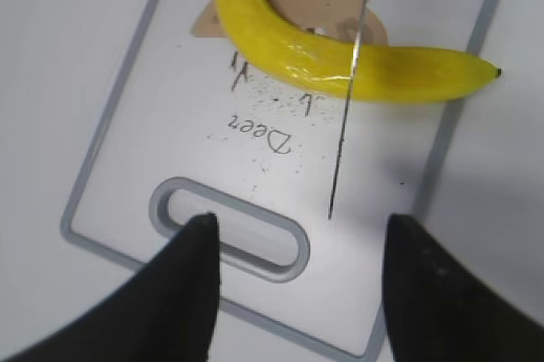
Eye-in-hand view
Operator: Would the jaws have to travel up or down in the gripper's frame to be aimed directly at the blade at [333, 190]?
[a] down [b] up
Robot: [a]
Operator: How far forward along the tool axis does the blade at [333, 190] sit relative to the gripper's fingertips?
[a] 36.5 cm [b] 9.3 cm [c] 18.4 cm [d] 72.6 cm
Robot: [c]
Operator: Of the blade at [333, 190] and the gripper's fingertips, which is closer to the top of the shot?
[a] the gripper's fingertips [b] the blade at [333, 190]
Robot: [b]
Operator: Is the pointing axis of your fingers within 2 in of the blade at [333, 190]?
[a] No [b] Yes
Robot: [a]
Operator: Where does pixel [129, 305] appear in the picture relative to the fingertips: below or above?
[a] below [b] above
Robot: [a]
